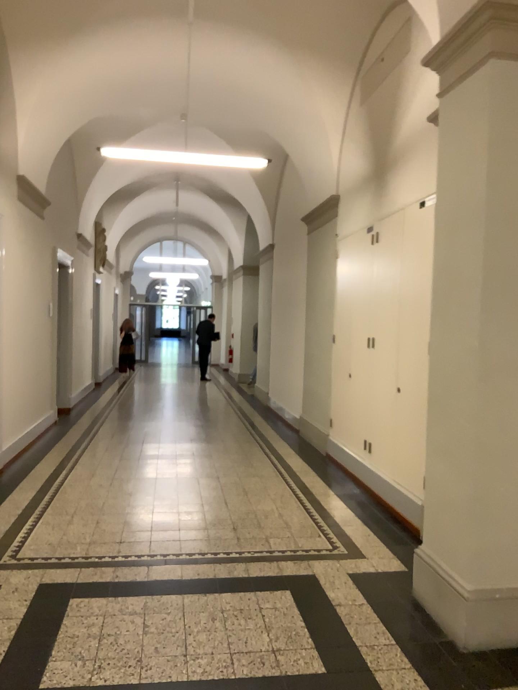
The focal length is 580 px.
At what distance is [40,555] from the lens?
3639 mm

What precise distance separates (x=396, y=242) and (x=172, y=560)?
3.07 meters

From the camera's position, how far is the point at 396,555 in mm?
3855

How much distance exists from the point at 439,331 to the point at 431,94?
2421 mm

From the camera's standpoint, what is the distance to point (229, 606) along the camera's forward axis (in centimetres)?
306

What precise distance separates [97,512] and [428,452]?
2612mm

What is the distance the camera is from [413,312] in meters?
4.70

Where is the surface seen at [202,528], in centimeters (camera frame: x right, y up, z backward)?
(-42, -134, -421)

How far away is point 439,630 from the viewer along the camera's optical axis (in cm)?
288

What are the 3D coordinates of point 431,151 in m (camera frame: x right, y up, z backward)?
(1.31, 1.47, -4.43)

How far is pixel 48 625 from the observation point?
284 cm

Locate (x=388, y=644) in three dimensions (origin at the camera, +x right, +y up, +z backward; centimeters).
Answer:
(60, -142, -273)

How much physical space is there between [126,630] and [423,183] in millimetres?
3651

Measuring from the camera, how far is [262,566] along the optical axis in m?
3.60

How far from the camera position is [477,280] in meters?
2.75

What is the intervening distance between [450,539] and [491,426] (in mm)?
709

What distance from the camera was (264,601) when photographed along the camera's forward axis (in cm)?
313
